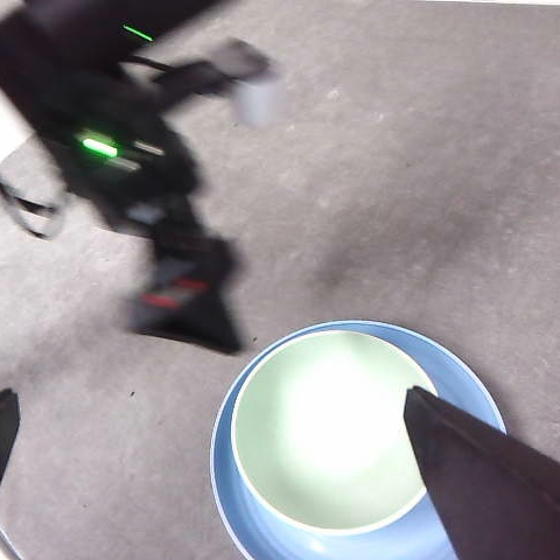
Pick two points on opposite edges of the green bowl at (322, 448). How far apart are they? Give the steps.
True span ≈ 13.4 cm
Edge pixels: (319, 531), (343, 331)
Span in pixels = √((343 − 319)² + (531 − 331)²) = 201 px
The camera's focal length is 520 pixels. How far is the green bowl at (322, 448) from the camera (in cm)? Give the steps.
Depth = focal length × true span ÷ span in pixels = 520 × 13.4 ÷ 201 = 34.7 cm
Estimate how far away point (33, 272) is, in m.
0.634
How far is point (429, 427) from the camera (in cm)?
10.8
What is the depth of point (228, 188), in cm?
61.2
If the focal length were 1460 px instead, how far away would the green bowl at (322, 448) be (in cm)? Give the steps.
Depth = focal length × true span ÷ span in pixels = 1460 × 13.4 ÷ 201 = 97.3 cm
